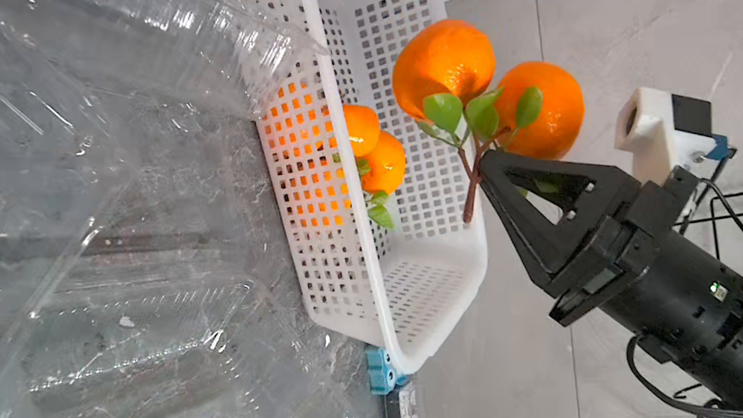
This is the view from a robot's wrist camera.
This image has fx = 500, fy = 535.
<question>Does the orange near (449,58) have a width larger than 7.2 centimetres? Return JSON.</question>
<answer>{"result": false}</answer>
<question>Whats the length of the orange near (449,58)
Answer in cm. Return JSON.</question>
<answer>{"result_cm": 6.4}</answer>
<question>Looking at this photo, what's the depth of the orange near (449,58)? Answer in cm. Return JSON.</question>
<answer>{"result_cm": 30.3}</answer>
